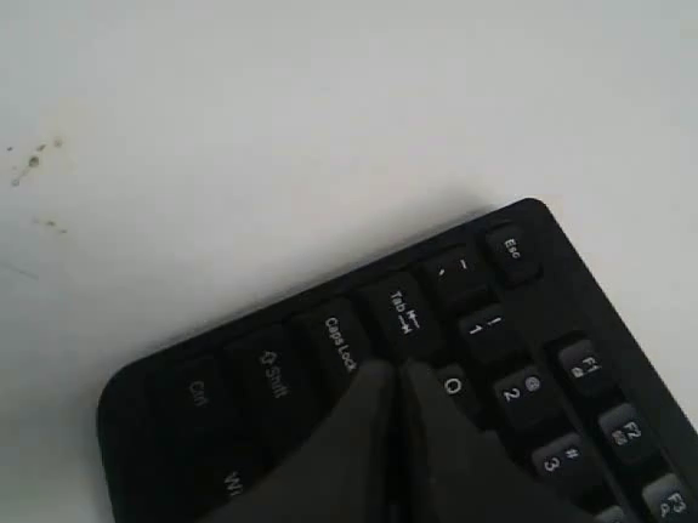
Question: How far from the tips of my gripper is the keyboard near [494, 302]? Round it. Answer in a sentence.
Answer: From the fingertips, the distance to the keyboard near [494, 302] comes to 6 centimeters.

